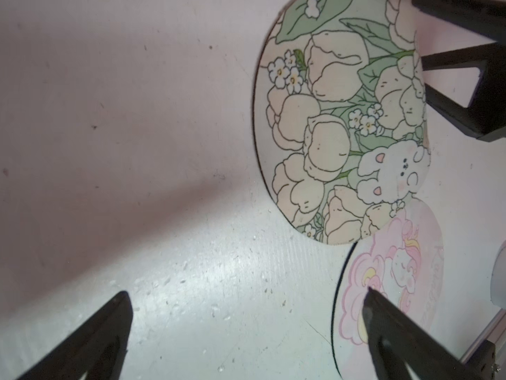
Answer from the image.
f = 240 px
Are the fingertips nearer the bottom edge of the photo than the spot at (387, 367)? no
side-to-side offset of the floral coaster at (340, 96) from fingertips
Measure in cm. 7.0 cm to the right
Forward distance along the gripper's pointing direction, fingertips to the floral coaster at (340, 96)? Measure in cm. 11.3 cm
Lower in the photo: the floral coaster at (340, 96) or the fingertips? the fingertips
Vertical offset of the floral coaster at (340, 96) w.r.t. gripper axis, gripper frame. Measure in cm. 5.8 cm up
